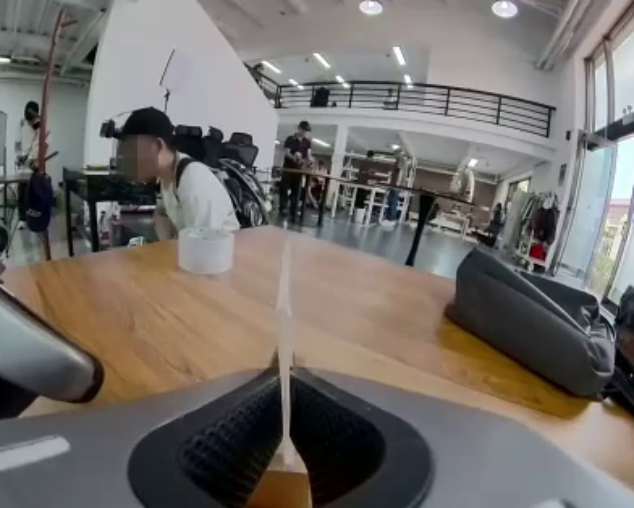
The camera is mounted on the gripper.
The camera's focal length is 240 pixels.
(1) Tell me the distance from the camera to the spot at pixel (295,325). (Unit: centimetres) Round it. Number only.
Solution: 32
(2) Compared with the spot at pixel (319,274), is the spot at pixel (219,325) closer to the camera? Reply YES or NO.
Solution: YES
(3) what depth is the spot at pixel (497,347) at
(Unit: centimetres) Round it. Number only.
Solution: 35
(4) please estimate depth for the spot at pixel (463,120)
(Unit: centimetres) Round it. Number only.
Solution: 455
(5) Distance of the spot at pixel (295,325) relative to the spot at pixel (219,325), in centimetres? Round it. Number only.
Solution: 10
